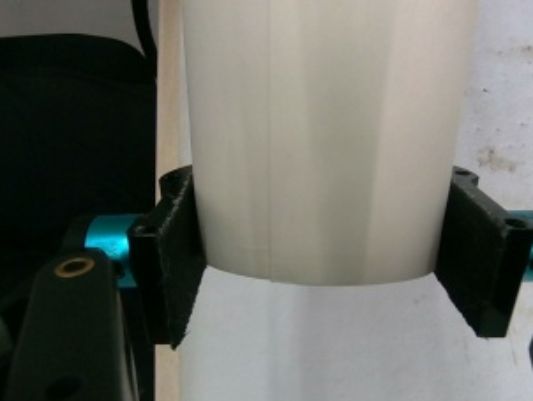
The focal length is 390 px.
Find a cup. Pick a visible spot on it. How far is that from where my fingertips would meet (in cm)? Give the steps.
Where the fingertips would meet: pixel (314, 233), depth ≈ 11.2 cm
Cup: pixel (325, 133), depth ≈ 7.1 cm
Ahead = object depth - fingertip depth = 7.1 - 11.2 = -4.1 cm
Right of the fingertips ≈ -0.1 cm
Down from the fingertips ≈ -2.1 cm
Total distance = sqrt(ahead^2 + right^2 + down^2) = sqrt((-4.1)^2 + (-0.1)^2 + (-2.1)^2) = 4.6 cm
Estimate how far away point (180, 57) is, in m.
0.233
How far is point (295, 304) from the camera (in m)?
0.197
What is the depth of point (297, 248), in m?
0.076
